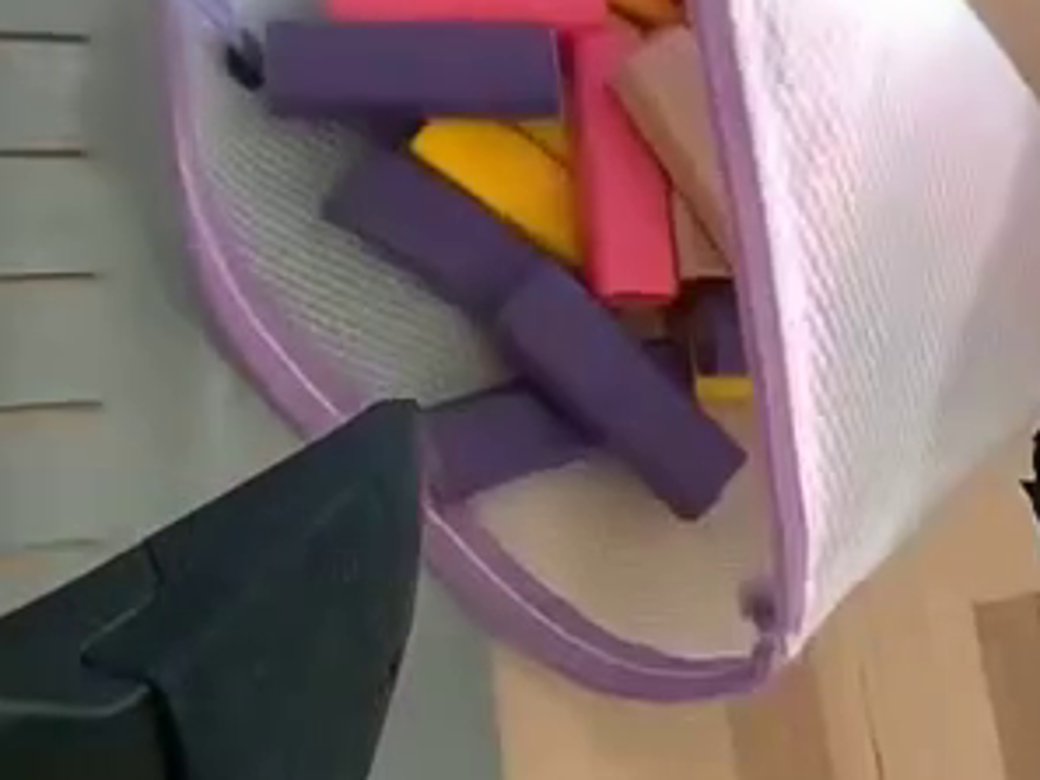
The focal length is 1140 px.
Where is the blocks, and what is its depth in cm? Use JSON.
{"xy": [523, 215], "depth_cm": 30.3}
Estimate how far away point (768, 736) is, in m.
0.310
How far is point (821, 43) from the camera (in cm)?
21.8
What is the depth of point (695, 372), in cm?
31.1
